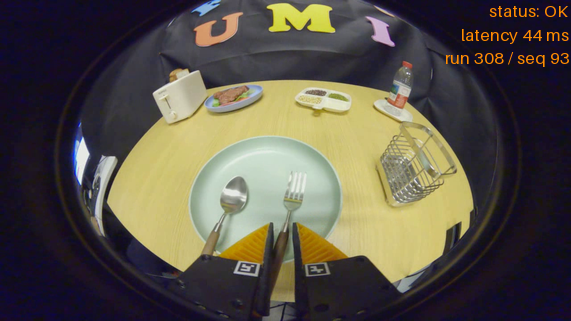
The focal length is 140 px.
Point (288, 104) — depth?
roughly 378 mm
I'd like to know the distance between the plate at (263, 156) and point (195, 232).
roughly 181 mm
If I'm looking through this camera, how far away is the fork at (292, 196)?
roughly 186 mm
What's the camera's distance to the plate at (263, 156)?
roughly 231 mm
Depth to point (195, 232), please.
roughly 152 mm
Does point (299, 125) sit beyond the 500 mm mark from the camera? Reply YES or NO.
NO
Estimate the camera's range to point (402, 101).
roughly 284 mm
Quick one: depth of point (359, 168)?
roughly 217 mm
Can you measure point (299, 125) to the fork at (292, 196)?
roughly 190 mm
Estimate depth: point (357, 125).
roughly 298 mm
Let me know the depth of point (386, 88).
roughly 595 mm
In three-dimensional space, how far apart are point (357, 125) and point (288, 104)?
roughly 201 mm
